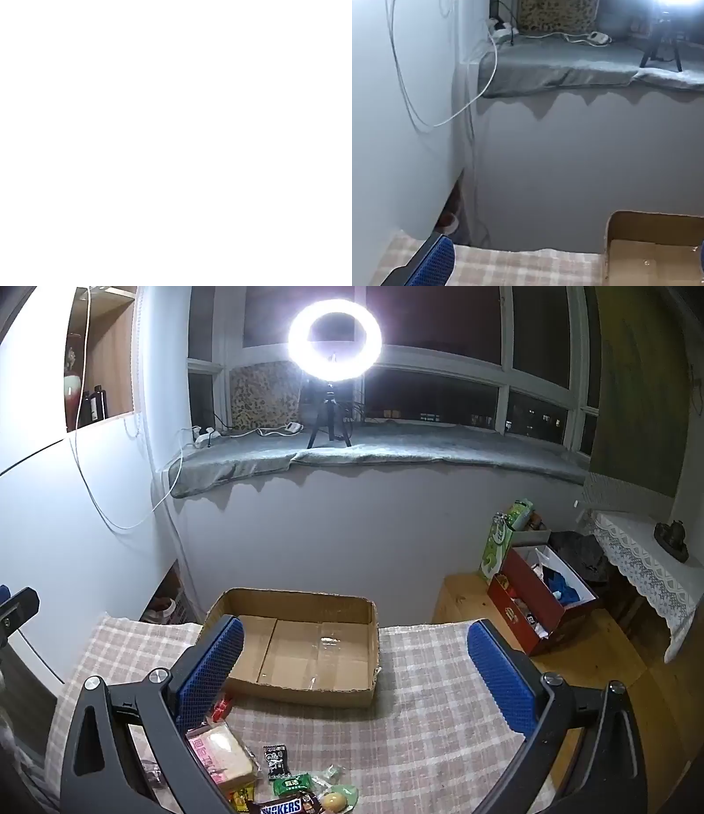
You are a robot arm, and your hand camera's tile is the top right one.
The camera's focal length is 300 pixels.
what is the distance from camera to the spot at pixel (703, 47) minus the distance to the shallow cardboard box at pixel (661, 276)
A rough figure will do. Approximately 89 cm.
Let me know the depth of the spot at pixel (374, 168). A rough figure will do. Approximately 42 cm.
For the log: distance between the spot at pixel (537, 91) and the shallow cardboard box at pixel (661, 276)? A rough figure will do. Approximately 53 cm.
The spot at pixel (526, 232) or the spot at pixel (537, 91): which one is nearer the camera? The spot at pixel (537, 91).
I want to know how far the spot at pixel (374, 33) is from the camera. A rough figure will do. Approximately 38 cm.
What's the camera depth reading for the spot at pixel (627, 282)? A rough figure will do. Approximately 38 cm.
